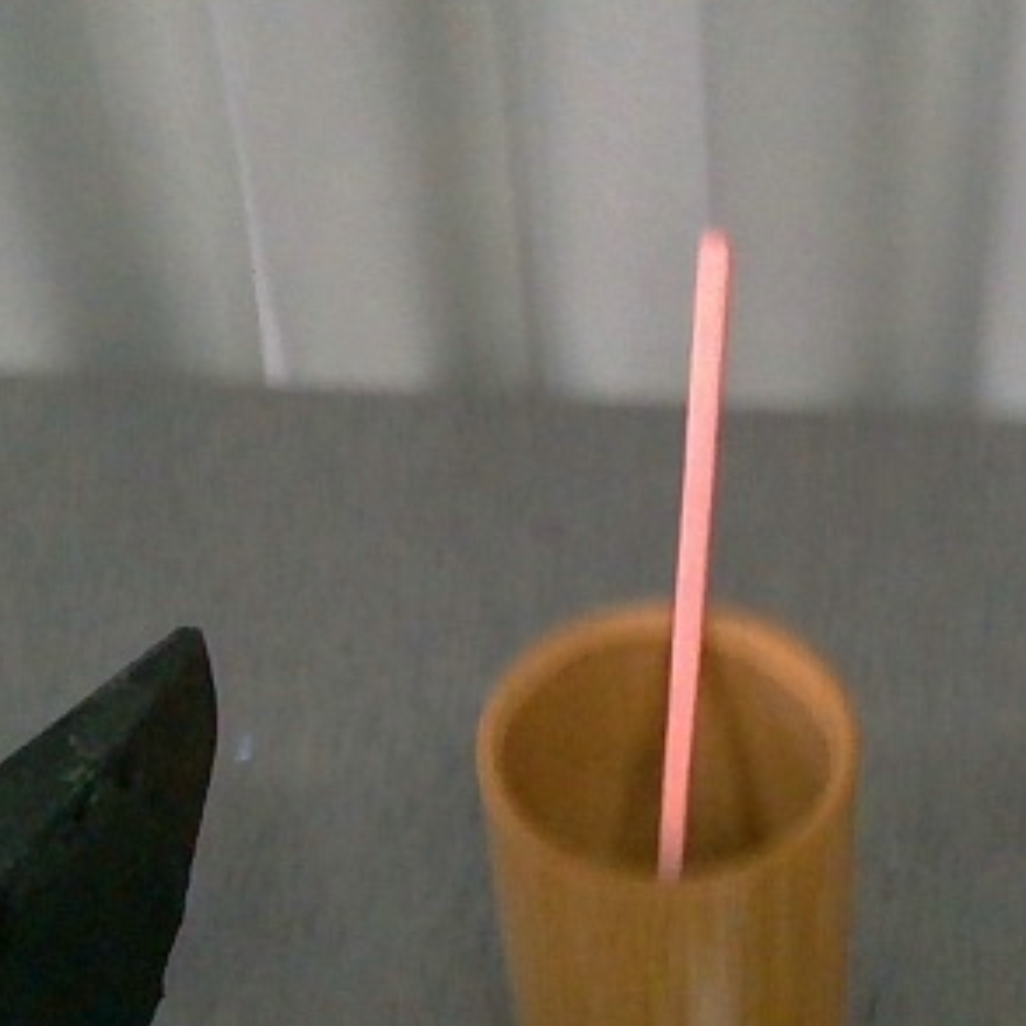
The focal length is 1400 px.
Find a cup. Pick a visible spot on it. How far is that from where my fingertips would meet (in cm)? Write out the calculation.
Where the fingertips would meet: pixel (756, 670), depth ~ 10.0 cm
Cup: pixel (681, 1006), depth ~ 27.5 cm
Forward = object depth - fingertip depth = 27.5 - 10.0 = 17.5 cm
Right of the fingertips ~ -0.1 cm
Down from the fingertips ~ 10.6 cm
Total distance = sqrt(forward**2 + right**2 + down**2) = sqrt(17.5**2 + (-0.1)**2 + 10.6**2) = 20.5 cm
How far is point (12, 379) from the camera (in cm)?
68.2
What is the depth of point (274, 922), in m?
0.410
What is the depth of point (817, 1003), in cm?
29.8
